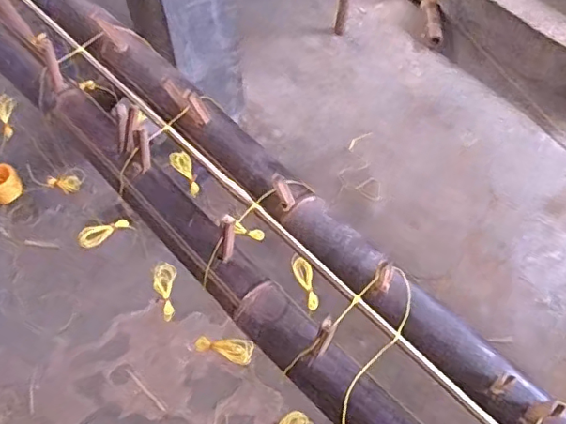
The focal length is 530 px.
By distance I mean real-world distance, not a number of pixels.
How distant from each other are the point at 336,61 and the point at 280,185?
4.900ft

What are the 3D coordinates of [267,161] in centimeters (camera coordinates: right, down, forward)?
(-1.8, -6.1, 65.3)

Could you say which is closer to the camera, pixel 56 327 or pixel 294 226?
pixel 294 226

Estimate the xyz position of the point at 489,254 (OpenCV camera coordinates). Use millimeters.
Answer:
(637, 132, 1603)

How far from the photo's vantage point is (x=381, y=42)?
2.049 metres

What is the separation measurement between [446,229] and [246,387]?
2.403ft

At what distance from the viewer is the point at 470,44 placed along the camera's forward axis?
1.963 metres

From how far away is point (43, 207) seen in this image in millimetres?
1625

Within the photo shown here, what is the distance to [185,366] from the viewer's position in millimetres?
1374

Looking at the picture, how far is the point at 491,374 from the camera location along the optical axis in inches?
20.48

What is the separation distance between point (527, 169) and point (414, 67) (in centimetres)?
60.2

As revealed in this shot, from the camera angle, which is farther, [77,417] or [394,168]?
[394,168]

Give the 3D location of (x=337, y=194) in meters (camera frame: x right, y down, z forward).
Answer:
(0.169, -0.054, 1.641)

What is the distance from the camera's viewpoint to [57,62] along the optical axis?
26.93 inches

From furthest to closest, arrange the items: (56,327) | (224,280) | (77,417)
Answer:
(56,327) > (77,417) > (224,280)

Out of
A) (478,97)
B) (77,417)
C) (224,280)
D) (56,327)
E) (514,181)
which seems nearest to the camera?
(224,280)

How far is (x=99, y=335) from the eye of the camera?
148.3 cm

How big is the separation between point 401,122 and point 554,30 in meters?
0.590

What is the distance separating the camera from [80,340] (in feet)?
4.861

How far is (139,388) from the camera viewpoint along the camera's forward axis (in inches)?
53.65

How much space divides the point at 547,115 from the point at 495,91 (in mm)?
216

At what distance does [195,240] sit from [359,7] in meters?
1.728

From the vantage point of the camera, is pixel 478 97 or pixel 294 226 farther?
pixel 478 97
